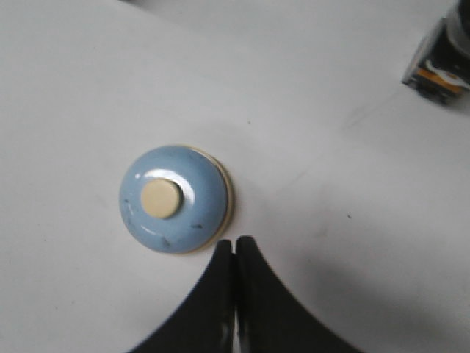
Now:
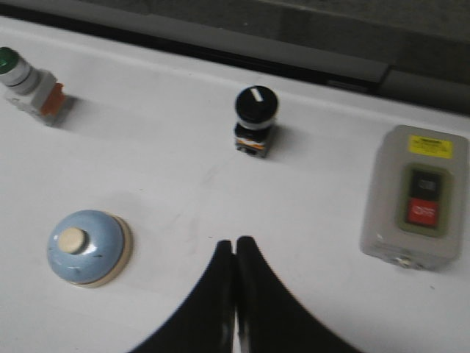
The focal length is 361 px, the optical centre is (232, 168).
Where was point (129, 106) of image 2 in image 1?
out of view
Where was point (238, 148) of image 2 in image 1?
[406, 82]
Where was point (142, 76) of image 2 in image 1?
out of view
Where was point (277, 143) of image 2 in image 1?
out of view
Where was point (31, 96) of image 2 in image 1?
out of view
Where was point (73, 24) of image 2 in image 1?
out of view
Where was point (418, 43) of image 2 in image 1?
out of view
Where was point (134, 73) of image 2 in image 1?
out of view
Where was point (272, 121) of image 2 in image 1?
out of view
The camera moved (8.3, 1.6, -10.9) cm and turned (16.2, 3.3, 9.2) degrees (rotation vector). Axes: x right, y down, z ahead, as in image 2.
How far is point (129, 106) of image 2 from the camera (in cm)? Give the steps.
Same point in image 1: out of view, so can't triangulate
Depth: about 36.6 cm
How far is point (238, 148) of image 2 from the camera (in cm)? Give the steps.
Same point in image 1: (406, 82)
Lens distortion: small
With the camera's turn undone = (406, 82) rotated by (-16.2, -3.3, -9.2) degrees = (368, 163)
Shift in x = 368 - 238 = 130 px
Pixels from centre = 368 - 232 = 136 px
Depth = (focal length * move right - pixels from centre * move ahead) / shift = (361 * 8.3 - 136 * (-10.9)) / 130 = (2996.3 - (-1482.4)) / 130 = 4478.7 / 130 = 34.5 cm
